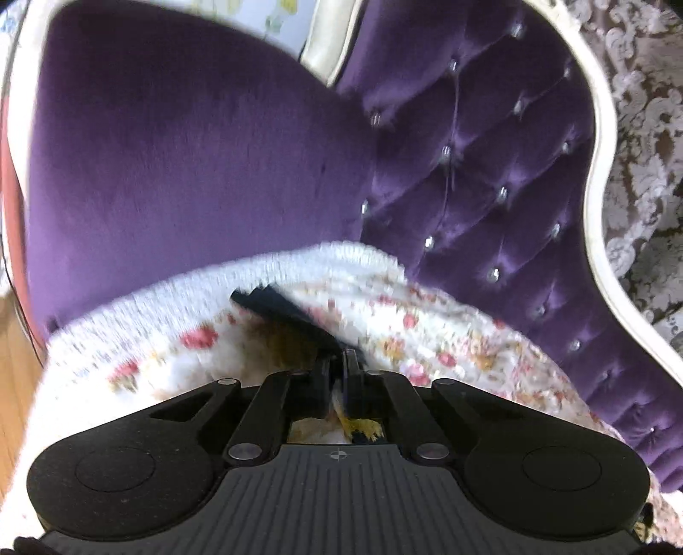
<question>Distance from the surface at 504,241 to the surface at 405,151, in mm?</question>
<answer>Roughly 178 mm in a straight line.</answer>
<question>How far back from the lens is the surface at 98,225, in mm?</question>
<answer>Roughly 143 mm.</answer>
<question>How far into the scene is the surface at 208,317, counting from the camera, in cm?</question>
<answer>That's 18.6 cm.</answer>
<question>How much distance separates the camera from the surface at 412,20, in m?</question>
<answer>It's about 0.238 m away.</answer>
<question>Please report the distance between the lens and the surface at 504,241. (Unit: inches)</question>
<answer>14.7 in.</answer>
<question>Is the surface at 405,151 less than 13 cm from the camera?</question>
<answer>no</answer>
